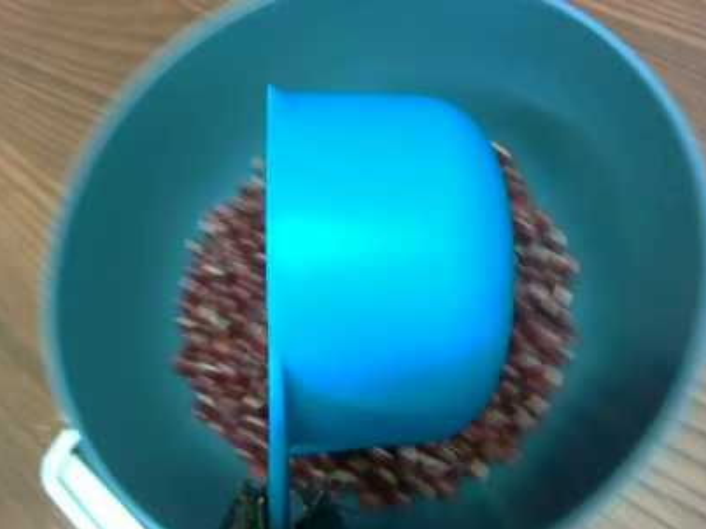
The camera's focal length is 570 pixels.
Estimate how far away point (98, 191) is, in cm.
17.4
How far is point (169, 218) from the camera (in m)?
0.201
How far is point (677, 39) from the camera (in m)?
0.243
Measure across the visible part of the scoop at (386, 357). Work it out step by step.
True size: about 4.6 cm
Edge pixels: (270, 357), (505, 357)
Size in the image = 505 - 270 = 235 px
